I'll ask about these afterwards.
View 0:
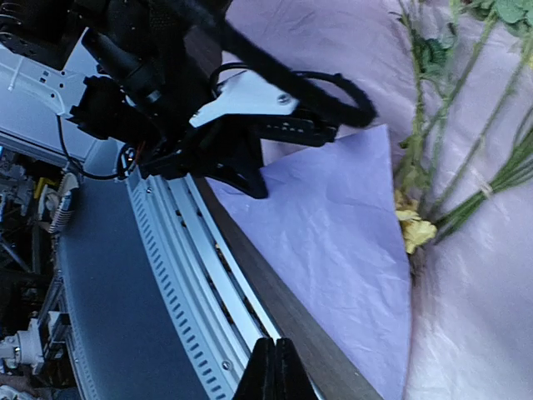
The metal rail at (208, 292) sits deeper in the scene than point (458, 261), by 13 cm.
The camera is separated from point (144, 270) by 37 cm.
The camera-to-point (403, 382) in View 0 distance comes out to 17 cm.
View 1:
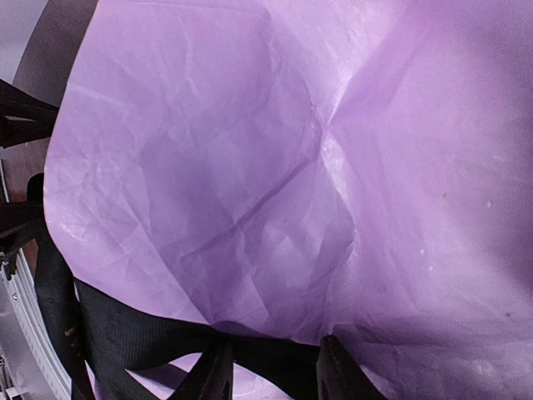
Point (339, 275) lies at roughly 9 cm from the camera.
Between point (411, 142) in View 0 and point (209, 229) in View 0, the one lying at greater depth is point (209, 229) in View 0.
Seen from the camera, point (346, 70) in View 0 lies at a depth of 26 cm.
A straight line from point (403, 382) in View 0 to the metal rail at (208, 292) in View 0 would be 22 cm long.
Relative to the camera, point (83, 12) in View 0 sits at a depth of 12 cm.
